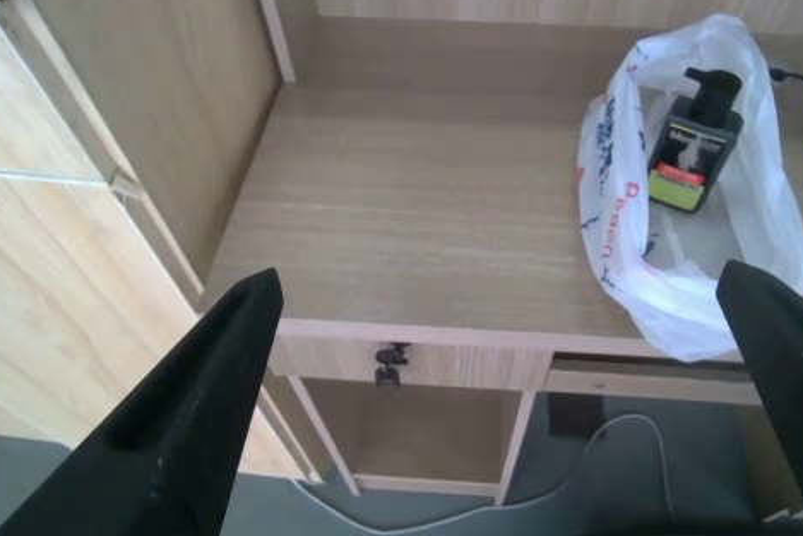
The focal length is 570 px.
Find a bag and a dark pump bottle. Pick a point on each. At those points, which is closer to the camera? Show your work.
Bag: pixel (660, 249), depth ~ 53.3 cm
Dark pump bottle: pixel (702, 127), depth ~ 48.2 cm
Comparison: 48.2 < 53.3
Closer: dark pump bottle
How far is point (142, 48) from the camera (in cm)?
43.2
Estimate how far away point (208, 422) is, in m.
0.093
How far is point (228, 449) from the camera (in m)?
0.101
